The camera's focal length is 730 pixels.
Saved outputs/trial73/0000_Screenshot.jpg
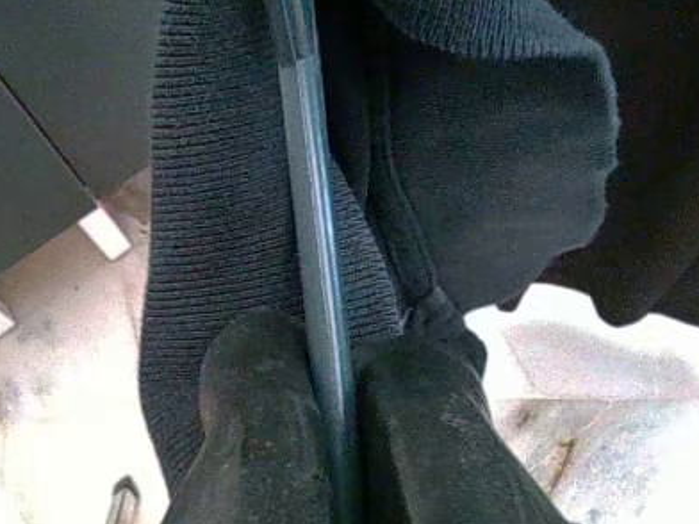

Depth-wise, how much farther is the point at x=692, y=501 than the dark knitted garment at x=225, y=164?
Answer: Around 657 mm
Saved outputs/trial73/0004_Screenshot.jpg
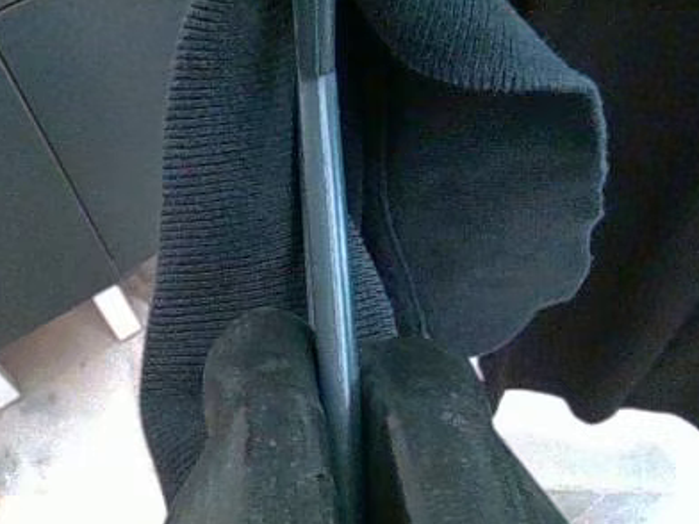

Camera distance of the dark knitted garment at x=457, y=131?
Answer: Around 128 mm
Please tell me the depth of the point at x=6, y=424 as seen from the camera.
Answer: Around 966 mm
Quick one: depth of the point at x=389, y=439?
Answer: Around 70 mm
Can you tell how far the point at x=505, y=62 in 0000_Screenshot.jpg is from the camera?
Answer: Around 118 mm
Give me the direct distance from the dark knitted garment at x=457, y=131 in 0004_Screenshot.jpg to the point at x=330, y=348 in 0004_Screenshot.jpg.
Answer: Around 58 mm
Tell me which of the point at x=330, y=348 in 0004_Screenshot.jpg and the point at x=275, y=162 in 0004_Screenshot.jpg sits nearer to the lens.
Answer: The point at x=330, y=348 in 0004_Screenshot.jpg
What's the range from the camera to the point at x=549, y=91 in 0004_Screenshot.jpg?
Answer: Around 121 mm
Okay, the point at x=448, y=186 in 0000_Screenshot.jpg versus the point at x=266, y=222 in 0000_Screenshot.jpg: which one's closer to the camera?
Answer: The point at x=266, y=222 in 0000_Screenshot.jpg
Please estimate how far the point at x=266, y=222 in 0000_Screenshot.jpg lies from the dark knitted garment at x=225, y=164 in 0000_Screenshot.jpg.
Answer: Around 10 mm
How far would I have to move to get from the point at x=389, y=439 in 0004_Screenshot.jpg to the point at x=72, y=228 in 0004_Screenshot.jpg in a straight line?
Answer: Around 729 mm
